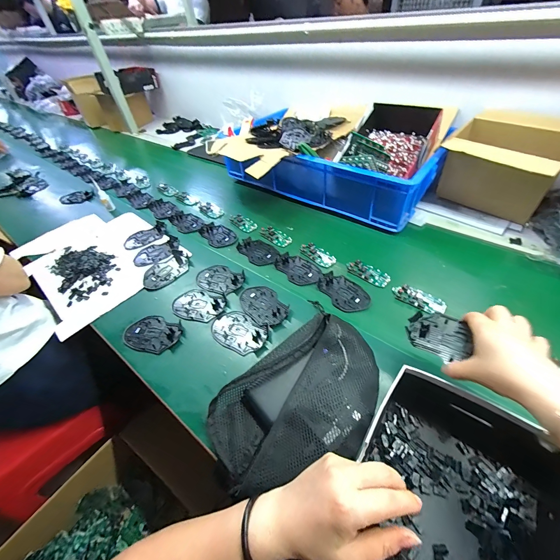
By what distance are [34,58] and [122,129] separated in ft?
3.417

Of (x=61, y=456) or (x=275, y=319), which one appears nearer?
(x=275, y=319)

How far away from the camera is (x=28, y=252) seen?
2.511ft

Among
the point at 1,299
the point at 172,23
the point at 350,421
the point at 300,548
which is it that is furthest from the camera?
the point at 172,23

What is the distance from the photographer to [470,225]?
68.2 centimetres

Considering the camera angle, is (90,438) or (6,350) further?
(90,438)

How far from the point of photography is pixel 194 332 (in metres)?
0.534

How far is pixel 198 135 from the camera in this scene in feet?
4.358

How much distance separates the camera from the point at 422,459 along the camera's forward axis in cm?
35.8

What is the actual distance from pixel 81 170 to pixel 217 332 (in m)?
1.054

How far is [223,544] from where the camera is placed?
0.905 feet

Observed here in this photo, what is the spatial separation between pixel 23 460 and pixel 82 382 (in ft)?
0.623

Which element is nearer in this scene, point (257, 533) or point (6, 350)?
point (257, 533)

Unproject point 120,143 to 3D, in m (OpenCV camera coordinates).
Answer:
(-0.815, -0.702, 1.404)

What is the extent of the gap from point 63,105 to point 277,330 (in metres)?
2.038

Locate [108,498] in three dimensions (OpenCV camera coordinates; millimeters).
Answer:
(-452, 575, 750)

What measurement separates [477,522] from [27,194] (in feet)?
4.616

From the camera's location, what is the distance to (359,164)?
2.084 ft

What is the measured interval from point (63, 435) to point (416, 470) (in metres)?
0.769

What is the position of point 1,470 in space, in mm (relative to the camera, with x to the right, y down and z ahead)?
(-590, 404, 608)

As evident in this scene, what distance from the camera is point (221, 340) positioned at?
51.5 centimetres

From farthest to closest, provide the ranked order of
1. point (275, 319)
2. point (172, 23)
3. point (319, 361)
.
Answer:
1. point (172, 23)
2. point (275, 319)
3. point (319, 361)

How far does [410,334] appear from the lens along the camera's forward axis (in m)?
0.393
